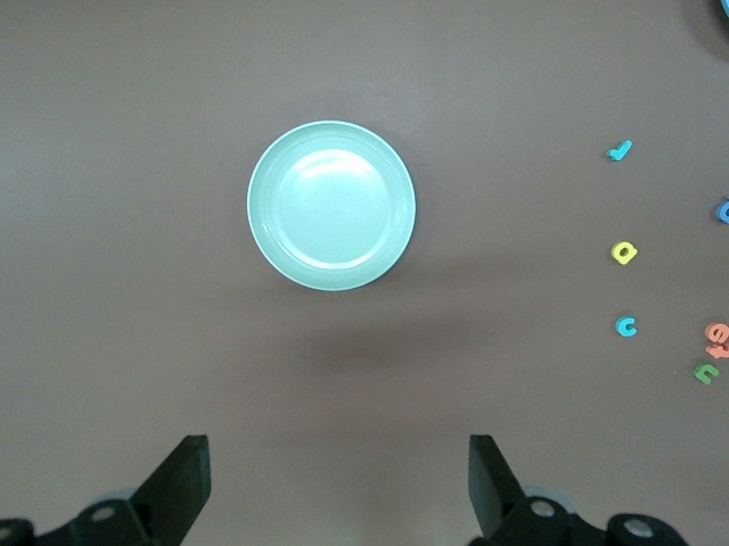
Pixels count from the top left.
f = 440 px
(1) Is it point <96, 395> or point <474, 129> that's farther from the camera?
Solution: point <96, 395>
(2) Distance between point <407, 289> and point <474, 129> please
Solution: 0.209 meters
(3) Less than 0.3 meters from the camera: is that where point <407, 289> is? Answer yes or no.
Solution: no
